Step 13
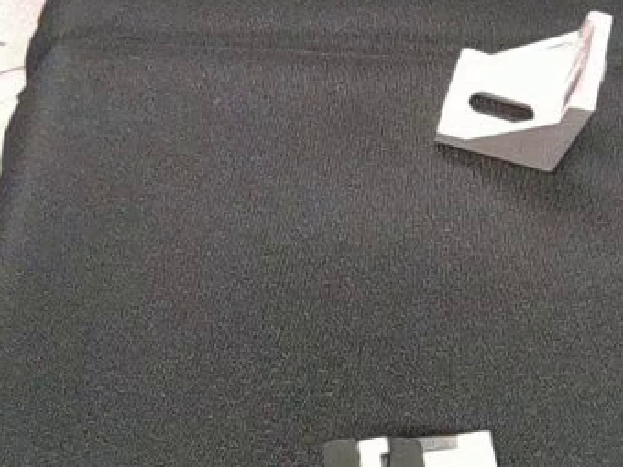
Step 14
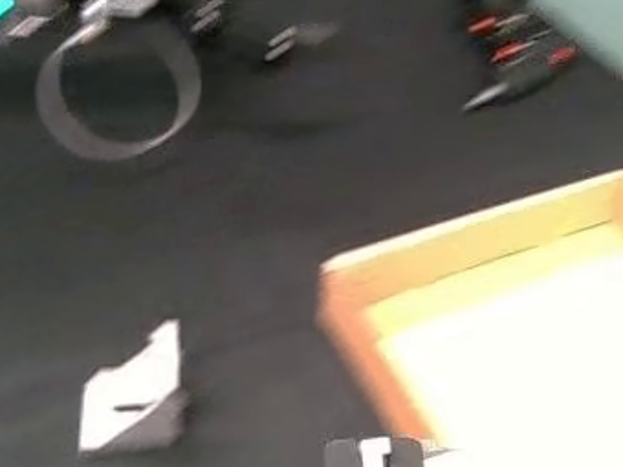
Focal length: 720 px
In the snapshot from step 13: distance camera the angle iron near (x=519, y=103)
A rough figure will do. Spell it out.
Two hundred thirty-eight millimetres.

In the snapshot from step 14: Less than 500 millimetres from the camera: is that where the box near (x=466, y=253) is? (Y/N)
Y.

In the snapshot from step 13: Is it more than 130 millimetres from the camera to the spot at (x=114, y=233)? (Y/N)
Y.

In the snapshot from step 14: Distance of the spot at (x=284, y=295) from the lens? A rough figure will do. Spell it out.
Three hundred eighty-seven millimetres.

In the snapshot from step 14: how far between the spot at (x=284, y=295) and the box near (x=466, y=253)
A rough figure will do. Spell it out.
One hundred two millimetres.

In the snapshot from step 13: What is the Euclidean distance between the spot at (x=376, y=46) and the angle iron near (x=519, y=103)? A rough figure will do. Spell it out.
Fifty-four millimetres.

